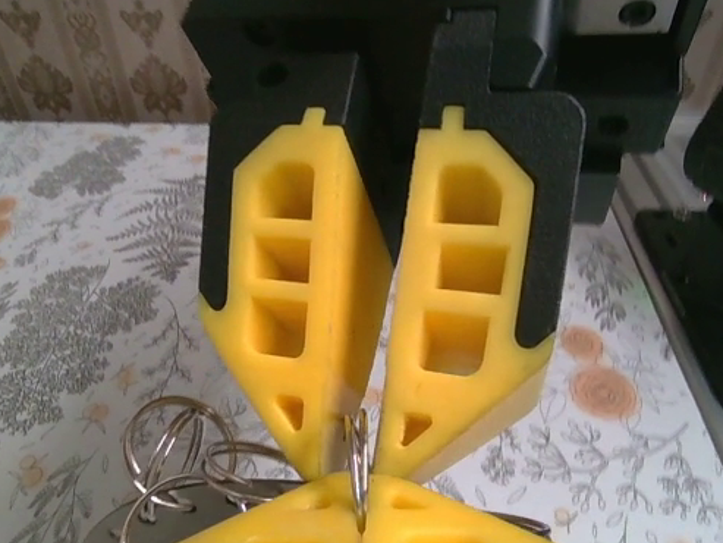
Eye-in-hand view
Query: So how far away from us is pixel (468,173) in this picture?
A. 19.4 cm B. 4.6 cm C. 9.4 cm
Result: C. 9.4 cm
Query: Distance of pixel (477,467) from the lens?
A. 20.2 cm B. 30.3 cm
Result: B. 30.3 cm
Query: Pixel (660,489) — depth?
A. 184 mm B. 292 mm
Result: B. 292 mm
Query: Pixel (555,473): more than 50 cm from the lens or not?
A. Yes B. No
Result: B. No
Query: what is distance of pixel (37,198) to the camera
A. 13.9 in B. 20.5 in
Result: B. 20.5 in
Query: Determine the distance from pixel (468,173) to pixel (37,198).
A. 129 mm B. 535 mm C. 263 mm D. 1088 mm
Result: B. 535 mm
